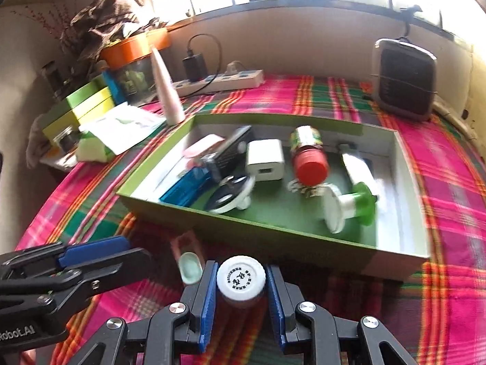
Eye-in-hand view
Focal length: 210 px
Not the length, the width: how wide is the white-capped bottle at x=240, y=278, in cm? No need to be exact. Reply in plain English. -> Measured across, the white-capped bottle at x=240, y=278 comes to 3 cm.
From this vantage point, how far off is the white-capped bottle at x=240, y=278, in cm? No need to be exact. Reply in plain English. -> In this image, the depth of the white-capped bottle at x=240, y=278 is roughly 11 cm.
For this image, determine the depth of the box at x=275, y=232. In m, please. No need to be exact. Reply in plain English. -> Looking through the camera, the box at x=275, y=232 is about 0.12 m away.
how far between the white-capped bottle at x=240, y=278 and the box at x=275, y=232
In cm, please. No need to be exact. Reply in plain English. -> The segment joining the white-capped bottle at x=240, y=278 and the box at x=275, y=232 has a length of 3 cm.
